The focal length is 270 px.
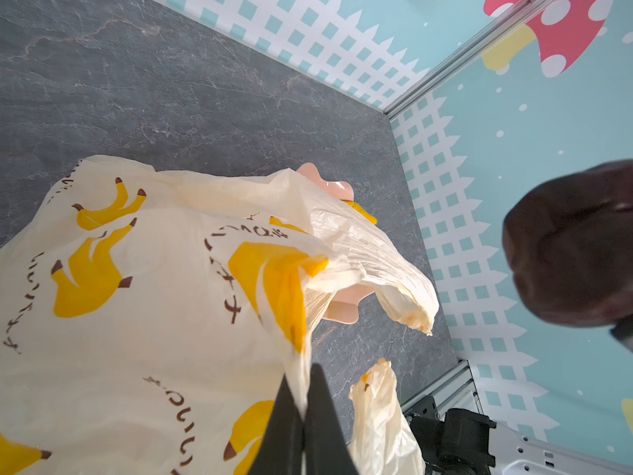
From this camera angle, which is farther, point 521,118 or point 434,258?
point 434,258

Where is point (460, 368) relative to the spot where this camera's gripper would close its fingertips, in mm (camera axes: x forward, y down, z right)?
(602, 259, 365)

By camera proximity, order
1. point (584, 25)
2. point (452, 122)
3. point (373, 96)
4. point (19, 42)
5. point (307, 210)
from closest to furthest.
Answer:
point (307, 210)
point (19, 42)
point (584, 25)
point (452, 122)
point (373, 96)

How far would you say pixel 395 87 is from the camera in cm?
80.8

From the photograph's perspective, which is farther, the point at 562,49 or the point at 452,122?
the point at 452,122

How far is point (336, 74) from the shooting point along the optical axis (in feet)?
2.318

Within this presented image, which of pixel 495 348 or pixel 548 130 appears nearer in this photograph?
pixel 548 130

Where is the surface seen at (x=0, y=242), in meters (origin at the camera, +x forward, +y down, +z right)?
(0.238, 0.004, -0.304)

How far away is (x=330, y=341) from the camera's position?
46.3 centimetres

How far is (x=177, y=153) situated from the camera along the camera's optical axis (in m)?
0.375

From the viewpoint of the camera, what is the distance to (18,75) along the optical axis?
277 mm

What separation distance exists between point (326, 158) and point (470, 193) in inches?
16.21

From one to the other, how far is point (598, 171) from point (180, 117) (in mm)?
451

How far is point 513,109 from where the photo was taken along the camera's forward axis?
25.96 inches

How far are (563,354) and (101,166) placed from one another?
86.1 cm

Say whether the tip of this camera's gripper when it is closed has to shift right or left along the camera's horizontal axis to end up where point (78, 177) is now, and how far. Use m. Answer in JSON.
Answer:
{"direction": "left", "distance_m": 0.213}

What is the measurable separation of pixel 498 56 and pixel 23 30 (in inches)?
36.04

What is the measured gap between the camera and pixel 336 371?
0.454m

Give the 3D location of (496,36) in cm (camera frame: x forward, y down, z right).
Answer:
(67.5, -46.9, 44.6)

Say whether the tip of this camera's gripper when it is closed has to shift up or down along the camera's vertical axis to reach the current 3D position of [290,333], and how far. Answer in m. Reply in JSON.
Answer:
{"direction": "up", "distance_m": 0.019}

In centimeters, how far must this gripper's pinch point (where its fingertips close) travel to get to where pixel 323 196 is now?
17.4

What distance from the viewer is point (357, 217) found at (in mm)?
241

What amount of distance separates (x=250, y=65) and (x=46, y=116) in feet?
1.158

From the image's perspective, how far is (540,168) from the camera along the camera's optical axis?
24.54 inches

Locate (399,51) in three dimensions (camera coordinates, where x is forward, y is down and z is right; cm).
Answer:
(68.9, -45.2, 21.2)

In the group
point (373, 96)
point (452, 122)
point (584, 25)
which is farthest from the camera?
point (373, 96)

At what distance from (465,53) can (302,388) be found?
2.974 feet
